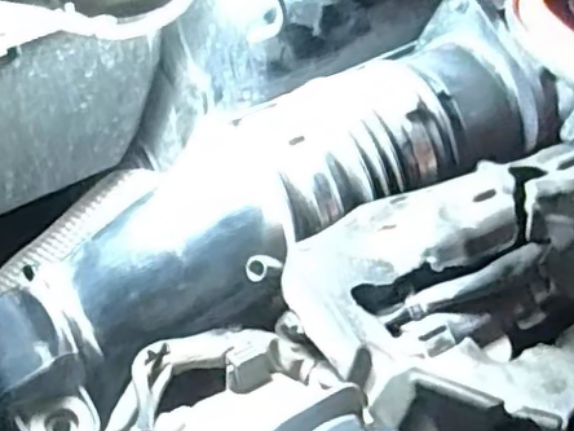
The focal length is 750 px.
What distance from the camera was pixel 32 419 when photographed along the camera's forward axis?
0.288m

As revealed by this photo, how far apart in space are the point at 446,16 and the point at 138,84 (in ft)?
0.510

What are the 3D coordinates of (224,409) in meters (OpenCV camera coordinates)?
(-0.027, 0.081, 0.307)

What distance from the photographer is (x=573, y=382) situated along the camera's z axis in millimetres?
311

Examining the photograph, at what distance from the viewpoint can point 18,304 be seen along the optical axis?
11.75 inches

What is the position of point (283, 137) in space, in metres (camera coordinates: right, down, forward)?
(-0.002, -0.032, 0.317)

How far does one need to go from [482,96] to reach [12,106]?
21.6 centimetres

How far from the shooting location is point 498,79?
14.21 inches

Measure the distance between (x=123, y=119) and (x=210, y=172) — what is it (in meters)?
0.104

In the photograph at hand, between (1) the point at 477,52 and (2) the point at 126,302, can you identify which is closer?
(2) the point at 126,302

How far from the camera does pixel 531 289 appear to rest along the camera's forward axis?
33.3 centimetres

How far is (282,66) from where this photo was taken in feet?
1.370

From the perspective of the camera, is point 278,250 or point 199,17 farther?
point 199,17

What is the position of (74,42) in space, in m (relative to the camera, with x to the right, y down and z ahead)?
(-0.096, -0.078, 0.335)

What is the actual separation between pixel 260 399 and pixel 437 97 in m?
0.155

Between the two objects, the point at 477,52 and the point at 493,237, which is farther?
the point at 477,52

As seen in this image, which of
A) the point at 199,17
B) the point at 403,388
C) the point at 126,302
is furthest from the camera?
the point at 199,17

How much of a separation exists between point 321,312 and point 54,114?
0.560ft

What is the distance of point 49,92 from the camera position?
13.84 inches

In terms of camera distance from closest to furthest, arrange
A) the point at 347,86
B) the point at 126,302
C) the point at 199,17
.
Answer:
the point at 126,302 → the point at 347,86 → the point at 199,17

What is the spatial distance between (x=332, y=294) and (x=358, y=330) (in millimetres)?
17

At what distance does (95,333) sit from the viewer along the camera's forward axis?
30.2 centimetres

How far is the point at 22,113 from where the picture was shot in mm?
351
